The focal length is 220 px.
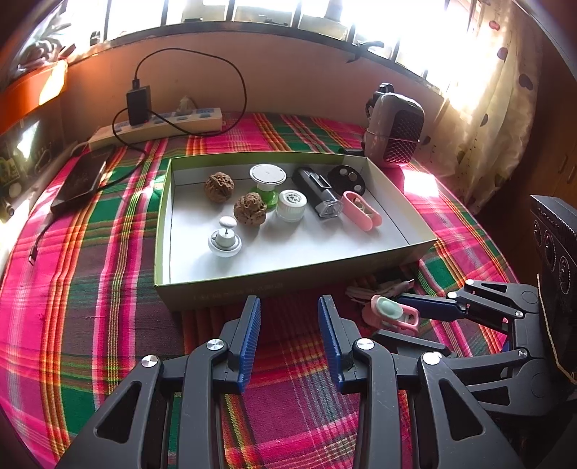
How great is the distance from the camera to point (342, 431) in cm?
9.9

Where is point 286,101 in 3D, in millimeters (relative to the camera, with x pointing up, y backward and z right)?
(330, -433, -4)

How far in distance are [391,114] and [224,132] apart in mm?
267

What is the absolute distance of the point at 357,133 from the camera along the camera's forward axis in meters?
0.458

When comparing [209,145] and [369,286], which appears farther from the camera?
[209,145]

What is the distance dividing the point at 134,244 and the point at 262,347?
0.137 meters

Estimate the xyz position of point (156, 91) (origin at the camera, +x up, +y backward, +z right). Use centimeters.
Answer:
(31.9, -31.7, -27.4)

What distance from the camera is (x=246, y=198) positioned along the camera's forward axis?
179 millimetres

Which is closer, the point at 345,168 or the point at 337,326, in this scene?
the point at 337,326

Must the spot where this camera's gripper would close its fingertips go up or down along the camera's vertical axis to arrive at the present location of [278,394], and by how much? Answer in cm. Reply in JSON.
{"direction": "down", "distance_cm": 5.5}

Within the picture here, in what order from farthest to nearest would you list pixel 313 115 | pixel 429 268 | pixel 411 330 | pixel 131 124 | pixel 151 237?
1. pixel 313 115
2. pixel 131 124
3. pixel 429 268
4. pixel 151 237
5. pixel 411 330

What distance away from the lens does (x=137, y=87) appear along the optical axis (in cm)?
23.9

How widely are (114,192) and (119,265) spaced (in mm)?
113

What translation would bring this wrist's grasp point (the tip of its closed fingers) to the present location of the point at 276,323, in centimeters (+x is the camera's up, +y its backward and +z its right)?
(-1.8, -1.3, -0.8)

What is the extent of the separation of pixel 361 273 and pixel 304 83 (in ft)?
1.485

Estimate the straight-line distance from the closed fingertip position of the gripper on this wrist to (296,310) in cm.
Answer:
2.5

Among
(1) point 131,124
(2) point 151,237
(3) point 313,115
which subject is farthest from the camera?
(3) point 313,115

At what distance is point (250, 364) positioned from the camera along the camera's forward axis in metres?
0.081

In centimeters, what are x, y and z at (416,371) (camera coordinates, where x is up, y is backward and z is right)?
(-4.6, -6.2, 4.7)

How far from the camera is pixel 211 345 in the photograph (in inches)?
3.06

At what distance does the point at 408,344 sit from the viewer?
0.112 metres

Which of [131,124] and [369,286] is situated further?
[131,124]

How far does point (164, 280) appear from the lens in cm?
12.8

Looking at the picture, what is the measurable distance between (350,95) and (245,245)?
49.7 centimetres

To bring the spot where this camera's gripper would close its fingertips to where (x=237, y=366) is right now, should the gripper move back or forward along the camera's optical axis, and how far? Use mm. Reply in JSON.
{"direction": "back", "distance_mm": 60}

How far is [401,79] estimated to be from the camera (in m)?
0.421

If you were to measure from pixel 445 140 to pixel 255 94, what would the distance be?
2.018ft
